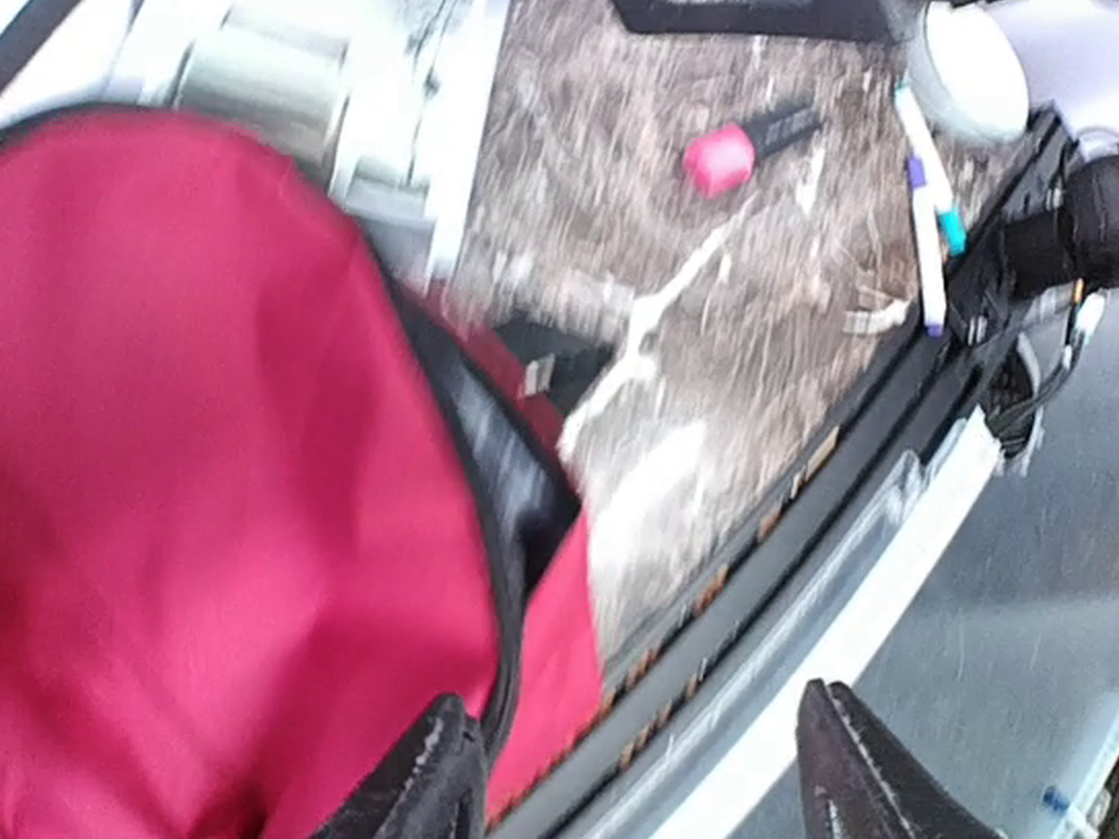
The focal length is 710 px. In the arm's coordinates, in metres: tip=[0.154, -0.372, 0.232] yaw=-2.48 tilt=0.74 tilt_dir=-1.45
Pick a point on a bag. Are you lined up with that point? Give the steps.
Bag: at (289, 592)
Spot straight below the gripper: (485, 613)
Error right in the picture: about -0.056 m
Error up in the picture: about -0.003 m
Picture right, in the arm's axes = (cos(yaw), sin(yaw)) = (cos(-2.48), sin(-2.48)) = (-0.789, -0.614)
Picture up, in the arm's axes = (-sin(yaw), cos(yaw)) = (0.614, -0.789)
Move = error right * picture right + error up * picture up = -0.056 * (-0.789, -0.614) + (-0.003) * (0.614, -0.789) = (0.042, 0.037) m
Goal = tip + move = (0.154, -0.372) + (0.042, 0.037) = (0.196, -0.335) m
Length of the move = sqrt(0.042^2 + 0.037^2) = 0.056 m
Lined up (within 0.02 m)? 0.056 >= 0.02, so no
